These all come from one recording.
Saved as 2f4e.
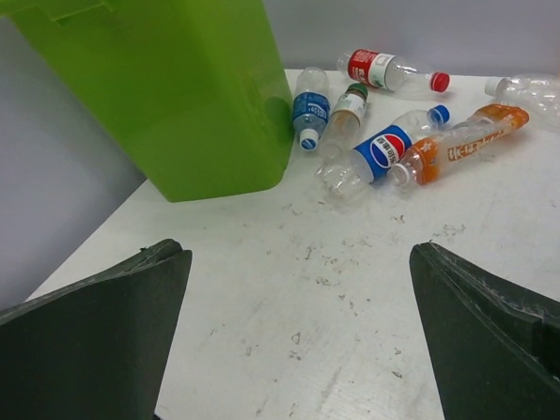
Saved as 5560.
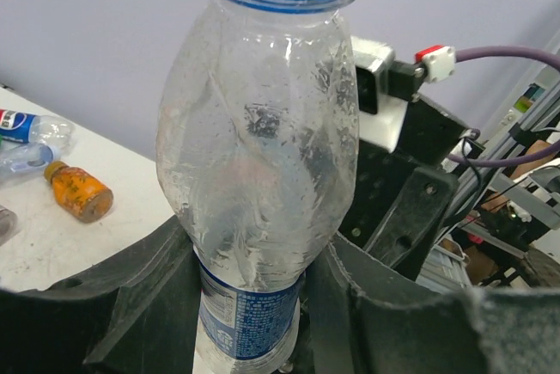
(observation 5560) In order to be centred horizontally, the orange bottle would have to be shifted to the right.
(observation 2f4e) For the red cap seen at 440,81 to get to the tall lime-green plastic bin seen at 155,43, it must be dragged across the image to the left.
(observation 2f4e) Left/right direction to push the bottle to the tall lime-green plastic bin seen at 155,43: left.
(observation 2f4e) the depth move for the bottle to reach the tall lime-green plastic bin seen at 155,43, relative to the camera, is closer
